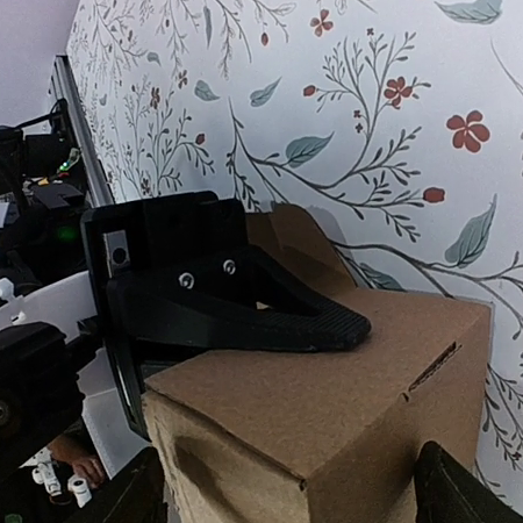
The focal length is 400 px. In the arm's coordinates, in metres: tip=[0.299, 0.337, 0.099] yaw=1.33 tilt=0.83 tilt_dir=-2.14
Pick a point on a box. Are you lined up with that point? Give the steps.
Box: pixel (288, 449)
Where the gripper would land if it went straight down: (289, 468)
Offset right in the picture ≈ 0.013 m
Offset up in the picture ≈ 0.021 m
Picture right, in the arm's axes = (cos(yaw), sin(yaw)) = (cos(1.33), sin(1.33)) = (0.238, 0.971)
Picture up, in the arm's axes = (-sin(yaw), cos(yaw)) = (-0.971, 0.238)
Move = offset right × picture right + offset up × picture up = 0.013 × (0.238, 0.971) + 0.021 × (-0.971, 0.238) = (-0.017, 0.018) m
New position = tip + move = (0.299, 0.337) + (-0.017, 0.018) = (0.282, 0.355) m
Distance to move = √((-0.017)² + 0.018²) = 0.025 m
Lined up (within 0.02 m)? 0.025 ≥ 0.02, so no
